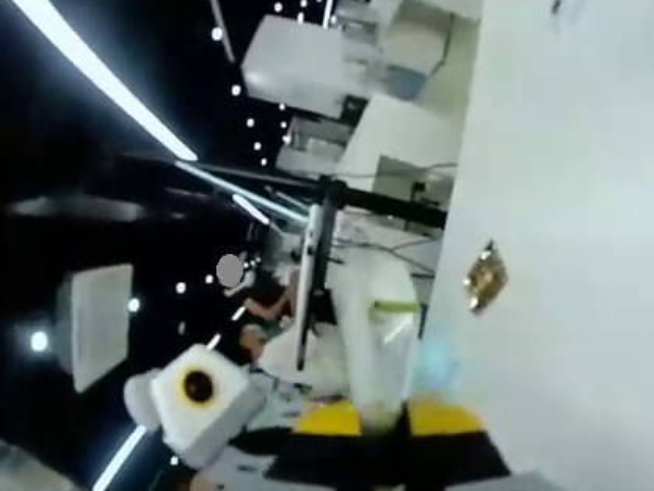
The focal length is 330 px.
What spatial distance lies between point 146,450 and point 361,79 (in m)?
5.793

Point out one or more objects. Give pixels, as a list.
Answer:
- sachet (374, 336)

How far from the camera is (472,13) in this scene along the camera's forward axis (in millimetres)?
2076

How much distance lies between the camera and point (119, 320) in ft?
8.438

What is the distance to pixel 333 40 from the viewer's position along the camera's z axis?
397.6 cm

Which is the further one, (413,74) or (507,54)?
(413,74)

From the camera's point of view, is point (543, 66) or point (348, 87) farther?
point (348, 87)

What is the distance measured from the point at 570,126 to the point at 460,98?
2.544m

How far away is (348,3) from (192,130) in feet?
10.081

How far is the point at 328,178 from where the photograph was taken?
0.711 m

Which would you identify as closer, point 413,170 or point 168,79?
point 413,170

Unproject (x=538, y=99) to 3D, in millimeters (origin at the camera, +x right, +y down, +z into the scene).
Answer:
(210, -156, 263)

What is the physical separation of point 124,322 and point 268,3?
15.890ft

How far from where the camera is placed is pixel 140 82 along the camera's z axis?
2498 millimetres

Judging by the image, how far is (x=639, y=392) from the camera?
10.3 cm

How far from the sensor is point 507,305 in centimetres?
26.0

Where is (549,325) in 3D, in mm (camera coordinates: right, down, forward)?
(163, 60, 198)

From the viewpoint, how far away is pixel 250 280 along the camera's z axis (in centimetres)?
243.3
